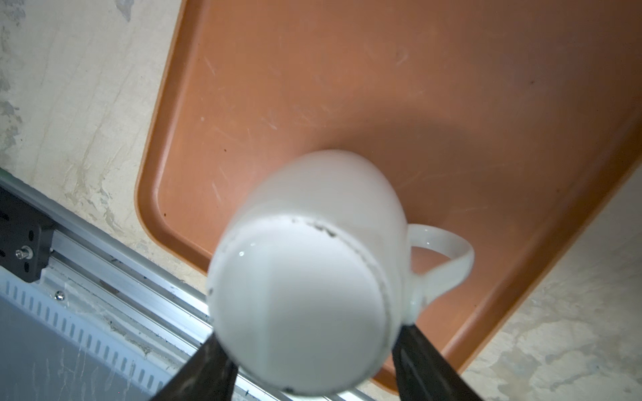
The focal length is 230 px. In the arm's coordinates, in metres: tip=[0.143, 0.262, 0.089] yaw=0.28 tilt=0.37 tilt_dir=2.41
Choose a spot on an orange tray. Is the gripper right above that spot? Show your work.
Orange tray: pixel (485, 99)
Going straight down, the gripper lands at: (314, 326)
Offset right in the image ≈ 0.087 m
Offset up in the image ≈ 0.097 m
Image right, in the arm's axes = (cos(yaw), sin(yaw)) = (cos(0.28), sin(0.28)) = (0.961, 0.276)
Image up, in the arm's axes = (-sin(yaw), cos(yaw)) = (-0.276, 0.961)
Move = offset right × image right + offset up × image up = 0.087 × (0.961, 0.276) + 0.097 × (-0.276, 0.961) = (0.057, 0.117) m
New position = tip + move = (0.143, 0.262) + (0.057, 0.117) = (0.200, 0.379) m
Distance to move = √(0.057² + 0.117²) = 0.130 m
Lined up (within 0.02 m)? 0.130 ≥ 0.02, so no
